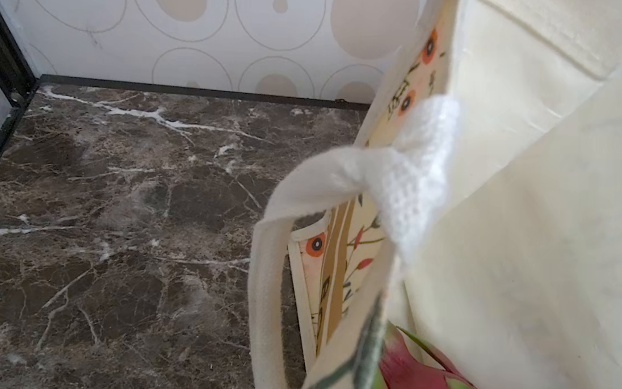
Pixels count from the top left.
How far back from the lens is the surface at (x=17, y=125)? Approximately 43.4cm.
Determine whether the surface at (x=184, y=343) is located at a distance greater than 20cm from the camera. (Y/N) Y
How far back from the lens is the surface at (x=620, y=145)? It's about 17.6cm away.
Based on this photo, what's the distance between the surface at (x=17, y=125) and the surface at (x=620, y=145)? roughly 53.5cm
